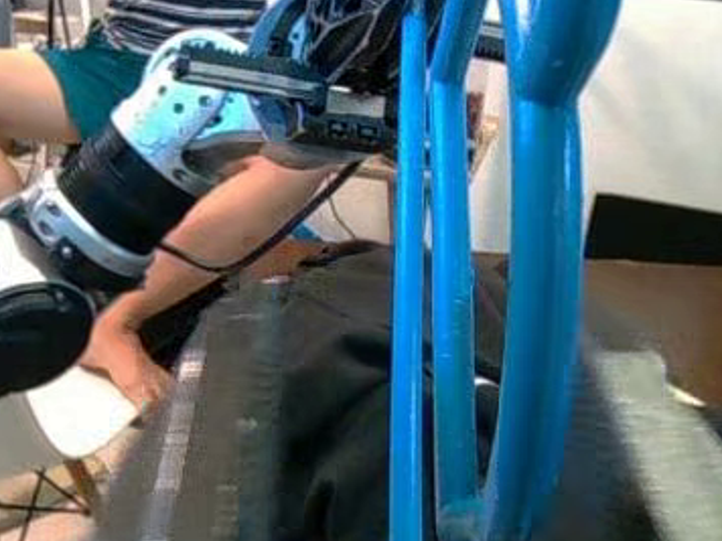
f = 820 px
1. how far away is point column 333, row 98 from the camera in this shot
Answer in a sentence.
It's roughly 22.7 cm from the lens.
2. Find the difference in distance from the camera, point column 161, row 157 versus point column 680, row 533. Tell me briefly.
Roughly 28.1 cm.
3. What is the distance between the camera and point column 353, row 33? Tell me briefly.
Somewhere near 20.9 cm.
